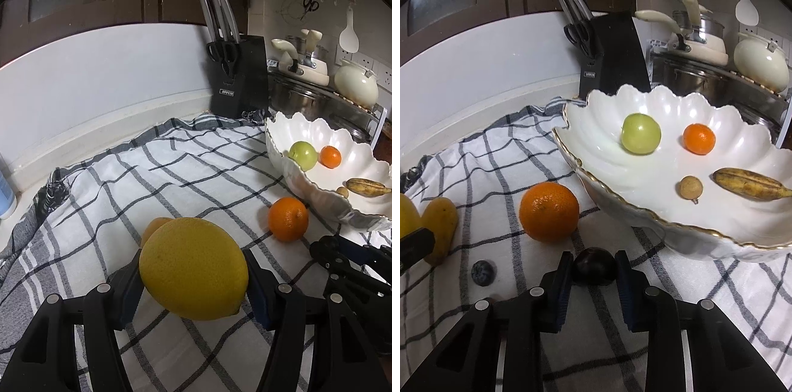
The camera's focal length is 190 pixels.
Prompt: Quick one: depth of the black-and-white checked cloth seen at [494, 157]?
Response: Roughly 9.7 inches from the viewpoint.

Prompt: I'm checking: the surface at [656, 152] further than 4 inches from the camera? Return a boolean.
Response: True

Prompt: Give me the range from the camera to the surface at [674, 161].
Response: Approximately 8.2 inches.

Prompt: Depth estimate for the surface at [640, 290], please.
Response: Around 3.0 inches.

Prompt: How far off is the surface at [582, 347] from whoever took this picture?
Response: Somewhere near 3.5 inches.

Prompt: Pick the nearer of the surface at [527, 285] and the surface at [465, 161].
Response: I'd say the surface at [527, 285].

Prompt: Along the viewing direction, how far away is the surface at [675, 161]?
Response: I'd say 8.2 inches.

